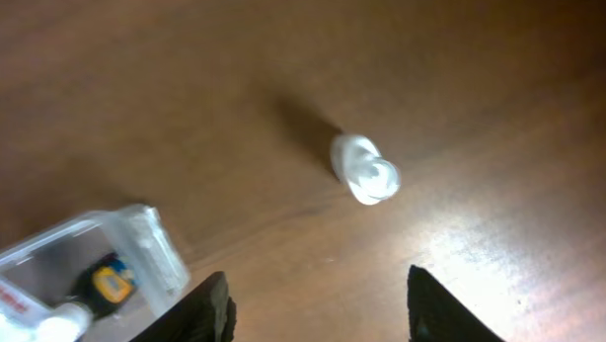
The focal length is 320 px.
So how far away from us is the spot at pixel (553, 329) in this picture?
The range from the camera to the spot at pixel (553, 329) is 411 millimeters.
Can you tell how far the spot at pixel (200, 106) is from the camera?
Seen from the camera, the spot at pixel (200, 106) lies at a depth of 356 millimeters.
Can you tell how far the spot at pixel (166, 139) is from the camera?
From the lens, the spot at pixel (166, 139) is about 359 millimeters away.
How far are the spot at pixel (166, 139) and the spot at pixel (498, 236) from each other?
The vector from the spot at pixel (166, 139) to the spot at pixel (498, 236) has a length of 414 millimeters.
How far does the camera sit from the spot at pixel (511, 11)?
The spot at pixel (511, 11) is at a depth of 362 millimeters.
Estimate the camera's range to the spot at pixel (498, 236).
The spot at pixel (498, 236) has a depth from the camera of 393 millimeters.
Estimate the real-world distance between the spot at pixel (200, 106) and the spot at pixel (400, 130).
The spot at pixel (200, 106) and the spot at pixel (400, 130) are 228 millimeters apart.
